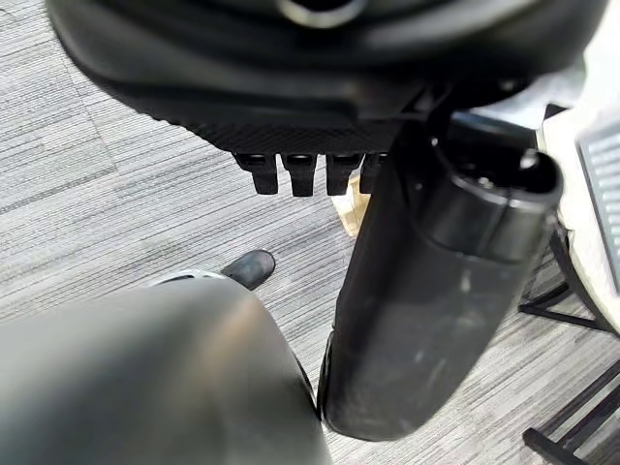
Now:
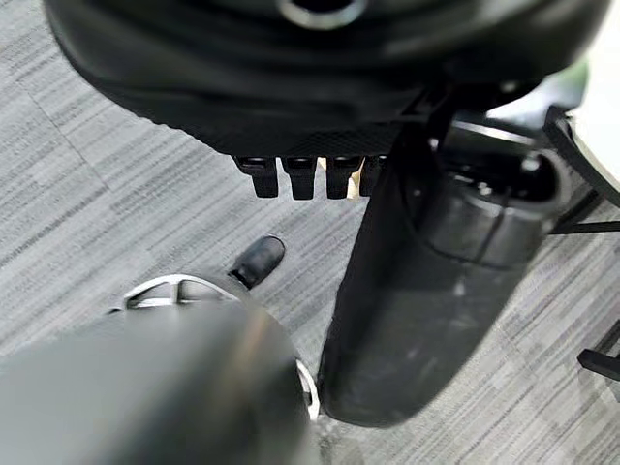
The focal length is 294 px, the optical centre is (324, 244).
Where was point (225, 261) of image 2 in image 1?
[215, 269]
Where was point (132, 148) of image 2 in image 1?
[152, 137]
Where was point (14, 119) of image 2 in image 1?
[38, 76]
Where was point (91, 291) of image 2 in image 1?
[70, 268]
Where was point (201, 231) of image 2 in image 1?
[200, 234]
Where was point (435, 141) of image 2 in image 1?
on the gripper
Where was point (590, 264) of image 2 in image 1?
[551, 349]
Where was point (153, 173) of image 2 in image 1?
[167, 167]
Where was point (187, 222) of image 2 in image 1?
[188, 222]
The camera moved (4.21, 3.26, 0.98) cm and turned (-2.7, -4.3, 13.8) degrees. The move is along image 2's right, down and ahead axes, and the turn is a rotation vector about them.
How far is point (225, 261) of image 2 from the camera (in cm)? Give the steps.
Same point in image 1: (215, 269)
Lens distortion: small
With the camera's turn undone = (215, 269) rotated by (2.7, 4.3, -13.8) degrees = (247, 277)
Parallax in x = 247 − 225 = 22 px
Pixels from centre = 247 − 324 = -77 px
Depth = (focal length × move right − pixels from centre × move ahead) / parallax = (294 × 4.21 − (-77) × 0.98) / 22 = (1237.74 − (-75.46)) / 22 = 1313.2 / 22 = 59.7 cm
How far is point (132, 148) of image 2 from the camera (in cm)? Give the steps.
Same point in image 1: (152, 137)
Lens distortion: small
With the camera's turn undone = (152, 137) rotated by (2.7, 4.3, -13.8) degrees = (157, 167)
Parallax in x = 157 − 132 = 25 px
Pixels from centre = 157 − 324 = -167 px
Depth = (focal length × move right − pixels from centre × move ahead) / parallax = (294 × 4.21 − (-167) × 0.98) / 25 = (1237.74 − (-163.66)) / 25 = 1401.4 / 25 = 56.1 cm
